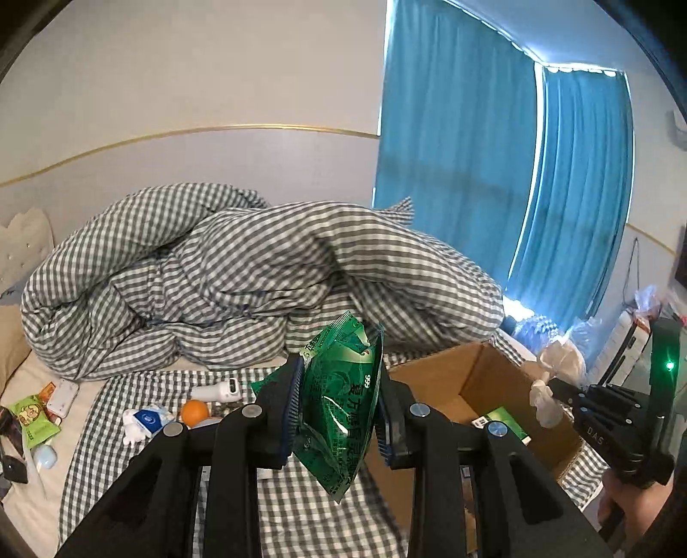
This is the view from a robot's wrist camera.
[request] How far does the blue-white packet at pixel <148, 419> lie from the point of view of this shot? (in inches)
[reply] The distance from the camera to the blue-white packet at pixel <148, 419> is 13.8 in.
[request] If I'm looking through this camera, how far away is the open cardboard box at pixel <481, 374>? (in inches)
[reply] The scene depth at the open cardboard box at pixel <481, 374> is 17.4 in.
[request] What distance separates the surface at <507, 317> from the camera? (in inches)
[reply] The distance between the camera and the surface at <507, 317> comes out to 74.1 in.
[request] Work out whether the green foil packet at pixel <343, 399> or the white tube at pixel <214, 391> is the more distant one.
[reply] For the green foil packet at pixel <343, 399> versus the white tube at pixel <214, 391>, the deeper object is the white tube.
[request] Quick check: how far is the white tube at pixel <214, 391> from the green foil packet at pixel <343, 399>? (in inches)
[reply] The white tube at pixel <214, 391> and the green foil packet at pixel <343, 399> are 17.4 in apart.
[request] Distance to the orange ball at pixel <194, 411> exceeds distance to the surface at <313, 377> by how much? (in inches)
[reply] The depth of the orange ball at pixel <194, 411> exceeds that of the surface at <313, 377> by 11.3 in.
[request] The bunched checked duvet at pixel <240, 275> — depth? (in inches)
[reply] Seen from the camera, the bunched checked duvet at pixel <240, 275> lies at a depth of 18.5 in.
